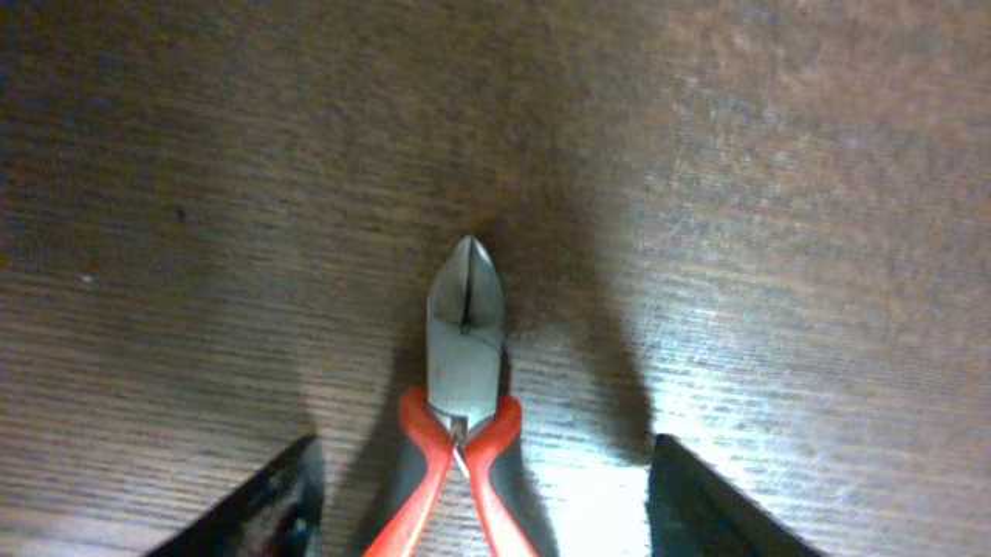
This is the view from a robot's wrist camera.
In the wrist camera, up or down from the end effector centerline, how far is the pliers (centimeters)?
1.2 cm up
